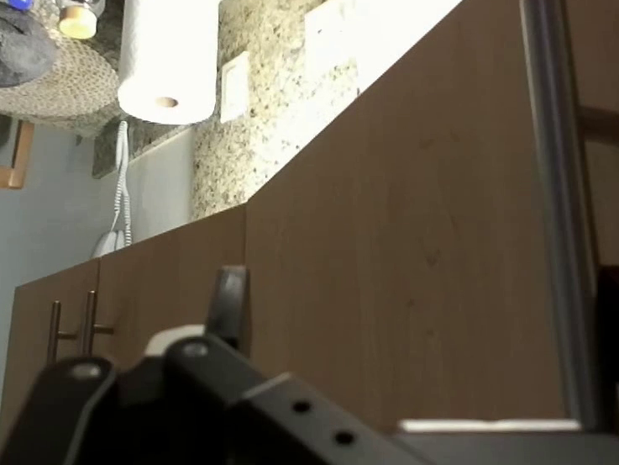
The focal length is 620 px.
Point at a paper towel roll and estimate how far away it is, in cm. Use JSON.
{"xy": [170, 5], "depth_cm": 98.0}
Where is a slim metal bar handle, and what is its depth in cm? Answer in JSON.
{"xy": [561, 144], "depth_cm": 14.9}
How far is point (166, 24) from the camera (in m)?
0.970
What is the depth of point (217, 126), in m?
1.138
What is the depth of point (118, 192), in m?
1.372
